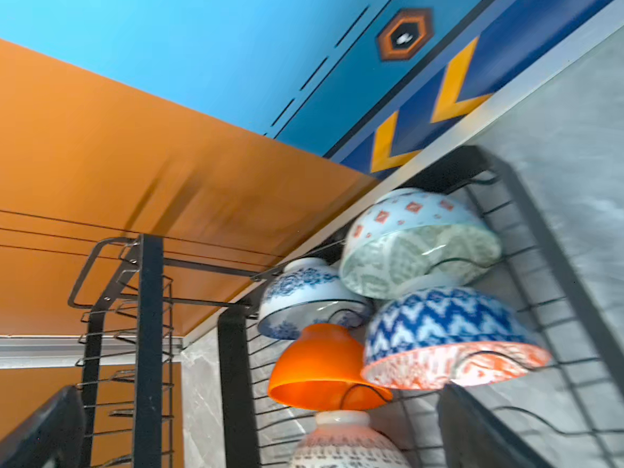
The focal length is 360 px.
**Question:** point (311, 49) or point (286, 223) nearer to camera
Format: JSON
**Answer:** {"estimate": "point (311, 49)"}

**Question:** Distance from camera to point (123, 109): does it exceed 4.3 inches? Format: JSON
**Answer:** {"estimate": true}

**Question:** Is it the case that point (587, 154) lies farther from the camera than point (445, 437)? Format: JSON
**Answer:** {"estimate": true}

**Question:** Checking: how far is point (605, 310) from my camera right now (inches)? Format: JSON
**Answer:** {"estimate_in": 10.8}

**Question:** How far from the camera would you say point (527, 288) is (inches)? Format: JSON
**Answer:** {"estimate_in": 12.1}

